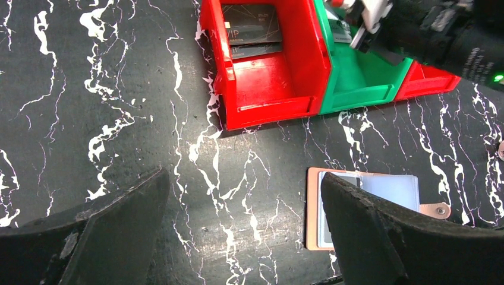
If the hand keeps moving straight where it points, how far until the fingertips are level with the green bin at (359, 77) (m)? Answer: Approx. 0.243m.
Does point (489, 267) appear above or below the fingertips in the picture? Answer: Point (489, 267) appears below the fingertips in the picture.
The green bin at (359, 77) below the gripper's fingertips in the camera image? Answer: No.
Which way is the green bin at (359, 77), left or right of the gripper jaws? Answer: Right, as far as I can tell.
